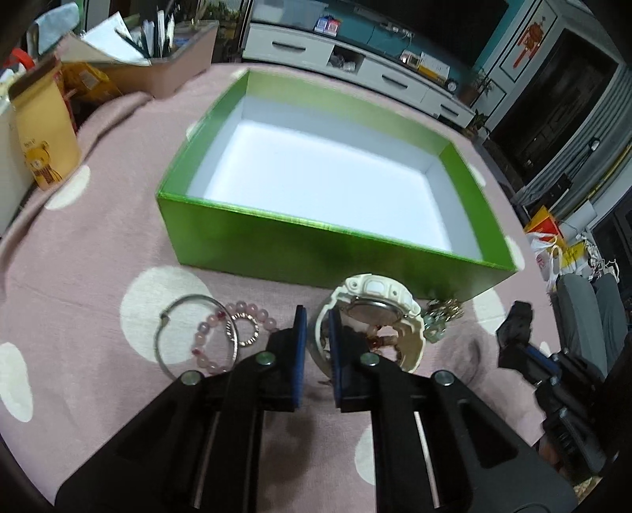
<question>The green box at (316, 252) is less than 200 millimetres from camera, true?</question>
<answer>Yep</answer>
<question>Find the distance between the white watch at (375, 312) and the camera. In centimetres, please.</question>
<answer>12.6 centimetres</answer>
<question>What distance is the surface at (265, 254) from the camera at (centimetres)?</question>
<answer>13.9 centimetres</answer>
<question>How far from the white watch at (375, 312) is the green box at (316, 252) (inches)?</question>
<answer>1.8 inches</answer>
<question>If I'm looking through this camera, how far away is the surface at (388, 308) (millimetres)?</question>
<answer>120 millimetres</answer>
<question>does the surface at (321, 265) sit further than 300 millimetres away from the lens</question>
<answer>Nope</answer>
